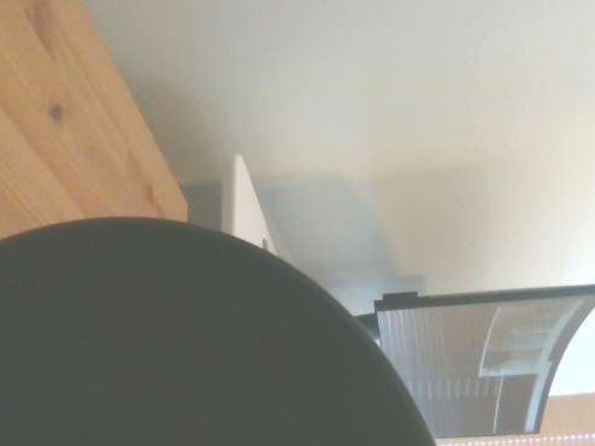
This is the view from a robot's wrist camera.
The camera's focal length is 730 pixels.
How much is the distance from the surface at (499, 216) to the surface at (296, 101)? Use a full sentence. distance from the surface at (499, 216) to the surface at (296, 101) is roughly 560 millimetres
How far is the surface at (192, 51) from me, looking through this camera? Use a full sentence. Along the camera's viewing axis, the surface at (192, 51) is 1049 millimetres out.
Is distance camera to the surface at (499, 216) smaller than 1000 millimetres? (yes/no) No.
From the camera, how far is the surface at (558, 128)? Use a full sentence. In this image, the depth of the surface at (558, 128) is roughly 1240 millimetres.
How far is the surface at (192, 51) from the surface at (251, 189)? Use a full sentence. The 3D distance between the surface at (192, 51) and the surface at (251, 189) comes to 237 millimetres.
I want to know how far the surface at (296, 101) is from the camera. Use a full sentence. The surface at (296, 101) sits 1157 millimetres from the camera.
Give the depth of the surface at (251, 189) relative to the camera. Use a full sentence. From the lens, the surface at (251, 189) is about 1162 millimetres away.
